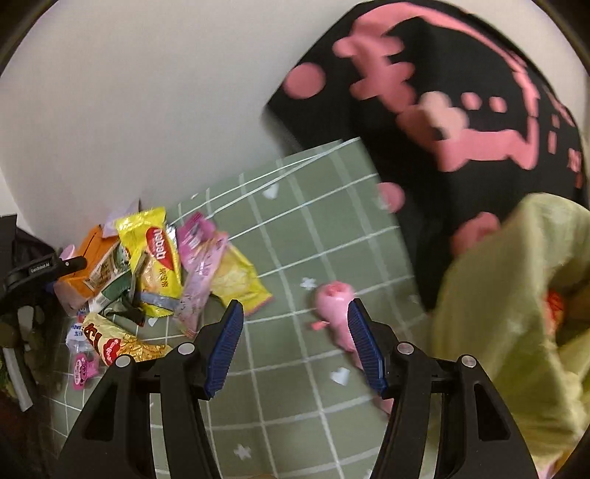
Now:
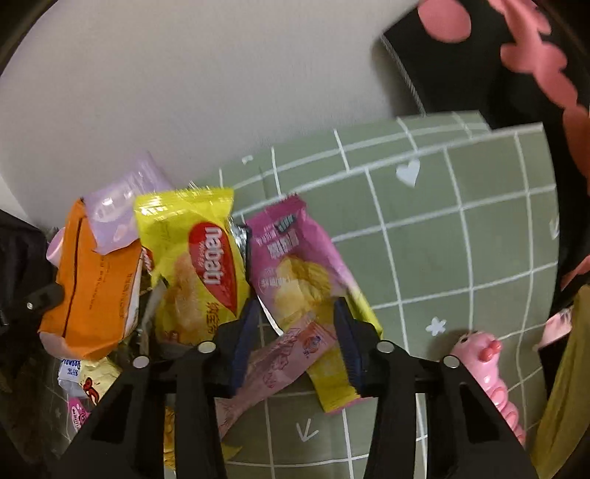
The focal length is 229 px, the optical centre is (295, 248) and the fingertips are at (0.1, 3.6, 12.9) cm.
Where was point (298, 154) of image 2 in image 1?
[221, 191]
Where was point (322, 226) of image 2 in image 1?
[226, 231]
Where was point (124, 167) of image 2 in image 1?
[119, 204]
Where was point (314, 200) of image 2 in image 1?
[221, 217]
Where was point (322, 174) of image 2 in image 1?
[230, 200]
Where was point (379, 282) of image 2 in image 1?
[264, 258]
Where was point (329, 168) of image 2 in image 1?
[234, 196]
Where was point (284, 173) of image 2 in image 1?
[212, 202]
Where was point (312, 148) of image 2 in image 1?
[227, 186]
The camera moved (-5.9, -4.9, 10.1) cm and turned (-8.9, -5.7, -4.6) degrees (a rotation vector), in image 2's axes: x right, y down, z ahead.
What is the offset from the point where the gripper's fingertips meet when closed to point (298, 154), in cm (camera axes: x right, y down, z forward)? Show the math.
Same point in image 1: (221, 191)
Lens distortion: too large to triangulate
Estimated depth ≈ 15.2 cm
Right of the camera ≈ 0.2 cm
Down from the camera ≈ -6.7 cm
Offset = (right, down, depth) - fingertips = (0.2, -6.7, 15.2) - (0.1, 3.6, 12.9) = (0.1, -10.3, 2.3) cm
Would closing now pinch that exact spot? no
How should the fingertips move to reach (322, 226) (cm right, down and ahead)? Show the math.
Same point in image 1: (226, 231)
Lens distortion: small
Corrected for the turn = (226, 231) rotated by (8.9, 5.7, 4.6) degrees = (252, 191)
Shift in x = 252 - 322 = -70 px
Pixels from centre = 252 - 295 = -43 px
Depth = (focal length · move right - pixels from centre · move ahead) / shift = (229 · (-5.9) - (-43) · 10.1) / (-70) = (-1351.1 - (-434.3)) / (-70) = -916.8 / (-70) = 13.1 cm
Right of the camera = (x - centre x) · depth / focal length = (322 - 295) · 13.1 / 229 = 1.5 cm
Down from the camera = (y - centre y) · depth / focal length = (226 - 248) · 13.1 / 229 = -1.3 cm
Offset = (right, down, depth) - fingertips = (1.5, -1.3, 13.1) - (0.1, 3.6, 12.9) = (1.4, -4.9, 0.2) cm
Would closing now pinch that exact spot? no
